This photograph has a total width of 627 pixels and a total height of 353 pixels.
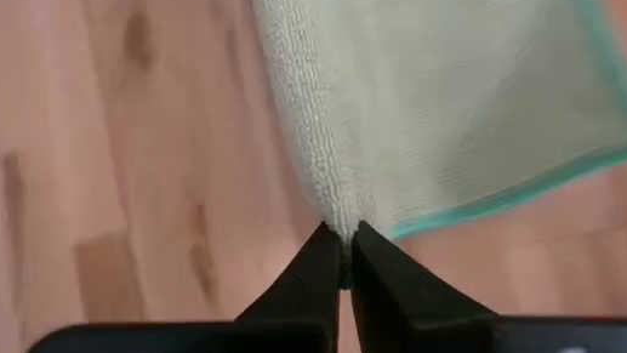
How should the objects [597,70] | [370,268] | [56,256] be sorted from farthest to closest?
[56,256] > [597,70] > [370,268]

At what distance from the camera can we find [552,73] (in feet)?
0.492

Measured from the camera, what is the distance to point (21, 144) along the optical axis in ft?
0.771

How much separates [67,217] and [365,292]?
0.209 metres

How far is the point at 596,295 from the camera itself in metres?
0.153

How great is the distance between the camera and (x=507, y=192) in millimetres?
152

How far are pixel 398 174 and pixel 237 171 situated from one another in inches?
3.26

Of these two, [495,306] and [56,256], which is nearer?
[495,306]

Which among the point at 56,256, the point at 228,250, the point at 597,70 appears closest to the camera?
the point at 597,70

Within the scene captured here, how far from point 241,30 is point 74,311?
0.181 metres

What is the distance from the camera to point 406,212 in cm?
15.1

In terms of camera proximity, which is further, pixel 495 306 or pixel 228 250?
pixel 228 250

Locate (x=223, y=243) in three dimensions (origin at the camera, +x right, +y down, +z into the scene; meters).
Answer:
(-0.045, 0.033, 0.196)

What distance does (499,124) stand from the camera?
15.1 cm

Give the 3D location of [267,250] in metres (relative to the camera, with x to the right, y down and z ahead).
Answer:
(-0.022, 0.036, 0.190)

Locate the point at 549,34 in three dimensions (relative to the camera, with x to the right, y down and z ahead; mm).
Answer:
(91, -55, 151)

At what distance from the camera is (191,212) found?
0.662 ft

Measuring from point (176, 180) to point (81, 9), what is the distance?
120mm

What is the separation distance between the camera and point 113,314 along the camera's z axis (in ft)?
0.699

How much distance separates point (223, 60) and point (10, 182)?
0.158 metres

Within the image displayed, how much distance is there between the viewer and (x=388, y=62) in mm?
156

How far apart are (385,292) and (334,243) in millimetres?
24

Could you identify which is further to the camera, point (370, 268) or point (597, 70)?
point (597, 70)
